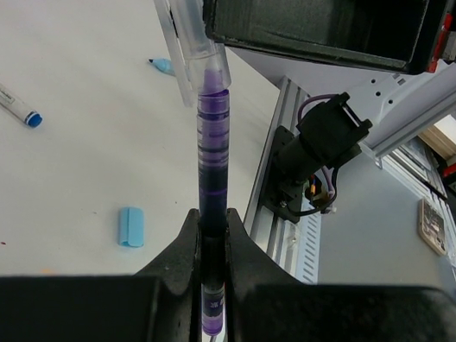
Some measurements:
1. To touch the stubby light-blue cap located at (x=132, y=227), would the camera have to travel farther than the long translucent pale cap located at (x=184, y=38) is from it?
yes
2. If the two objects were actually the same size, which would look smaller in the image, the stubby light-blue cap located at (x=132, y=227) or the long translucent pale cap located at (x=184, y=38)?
the stubby light-blue cap
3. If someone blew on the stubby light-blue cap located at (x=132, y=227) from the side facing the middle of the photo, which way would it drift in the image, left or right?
left
